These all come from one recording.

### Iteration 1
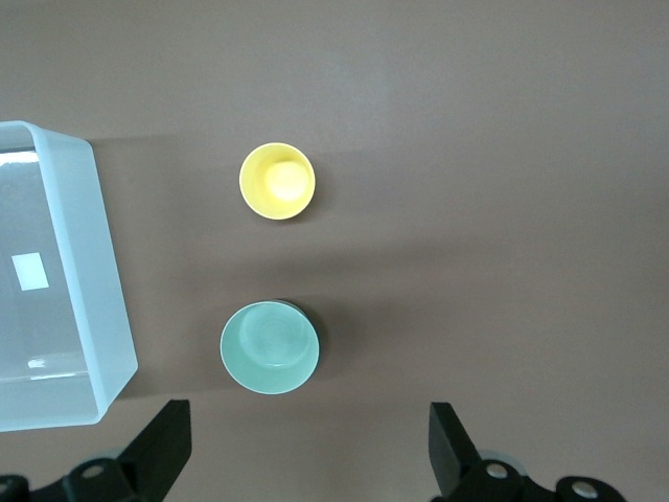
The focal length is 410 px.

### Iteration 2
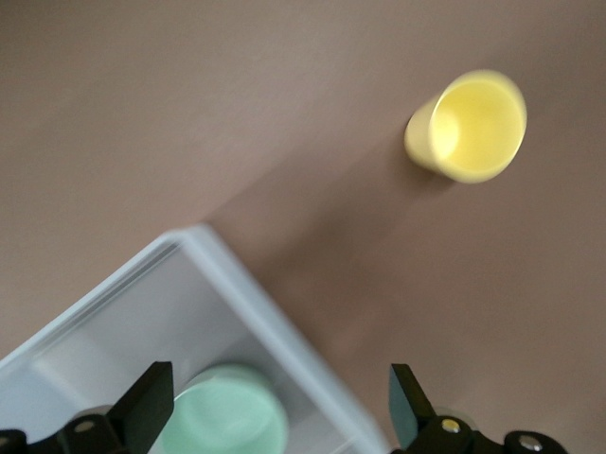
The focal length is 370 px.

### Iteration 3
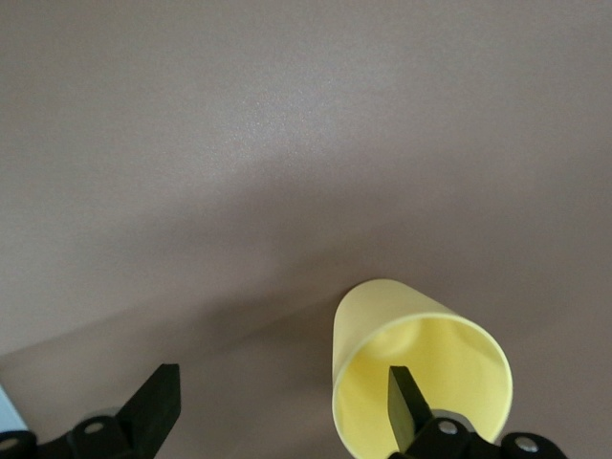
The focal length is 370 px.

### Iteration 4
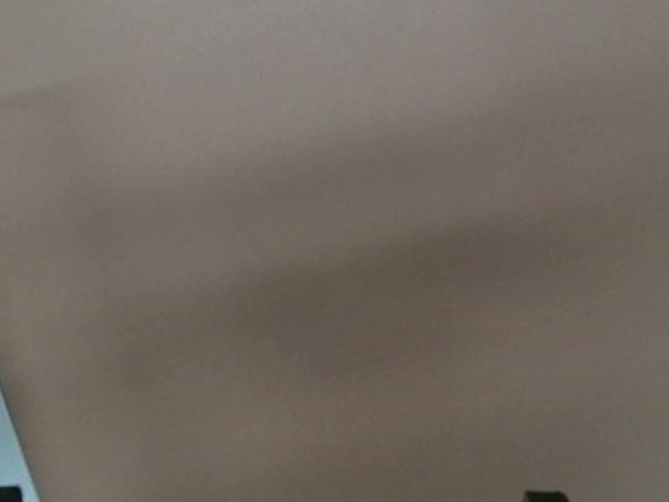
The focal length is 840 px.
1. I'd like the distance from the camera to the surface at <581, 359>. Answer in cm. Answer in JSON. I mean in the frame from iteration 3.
{"value_cm": 24.7}
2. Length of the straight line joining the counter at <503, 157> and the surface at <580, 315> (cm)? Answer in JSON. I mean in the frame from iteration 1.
{"value_cm": 23.0}
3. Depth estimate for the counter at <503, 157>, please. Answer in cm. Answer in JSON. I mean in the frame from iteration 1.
{"value_cm": 47.8}
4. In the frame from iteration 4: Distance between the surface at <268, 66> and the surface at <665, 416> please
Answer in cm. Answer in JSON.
{"value_cm": 33.6}
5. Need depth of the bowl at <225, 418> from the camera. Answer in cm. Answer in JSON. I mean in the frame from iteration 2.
{"value_cm": 38.3}
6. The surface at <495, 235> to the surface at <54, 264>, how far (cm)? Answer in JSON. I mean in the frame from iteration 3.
{"value_cm": 26.4}
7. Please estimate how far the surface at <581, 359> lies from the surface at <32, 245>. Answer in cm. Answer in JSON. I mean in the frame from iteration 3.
{"value_cm": 35.3}
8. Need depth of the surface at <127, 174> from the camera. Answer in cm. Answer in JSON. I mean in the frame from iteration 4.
{"value_cm": 51.7}
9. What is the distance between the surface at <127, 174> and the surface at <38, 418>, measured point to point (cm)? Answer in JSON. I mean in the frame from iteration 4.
{"value_cm": 18.0}
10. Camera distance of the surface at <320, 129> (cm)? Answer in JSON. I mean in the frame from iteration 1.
{"value_cm": 47.6}
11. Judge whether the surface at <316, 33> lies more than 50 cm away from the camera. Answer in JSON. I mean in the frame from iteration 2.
{"value": false}
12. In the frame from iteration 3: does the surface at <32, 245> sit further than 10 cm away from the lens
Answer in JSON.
{"value": true}
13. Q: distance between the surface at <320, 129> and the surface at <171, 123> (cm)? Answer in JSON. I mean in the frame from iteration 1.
{"value_cm": 17.5}
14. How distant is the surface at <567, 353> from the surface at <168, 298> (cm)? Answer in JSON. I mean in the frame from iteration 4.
{"value_cm": 25.6}
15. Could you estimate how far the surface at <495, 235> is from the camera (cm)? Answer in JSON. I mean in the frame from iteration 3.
{"value_cm": 22.6}
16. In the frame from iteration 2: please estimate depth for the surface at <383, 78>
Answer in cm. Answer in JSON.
{"value_cm": 33.6}
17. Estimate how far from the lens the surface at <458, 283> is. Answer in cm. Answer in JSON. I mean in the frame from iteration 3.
{"value_cm": 23.1}
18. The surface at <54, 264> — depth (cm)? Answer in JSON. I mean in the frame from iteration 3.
{"value_cm": 21.5}
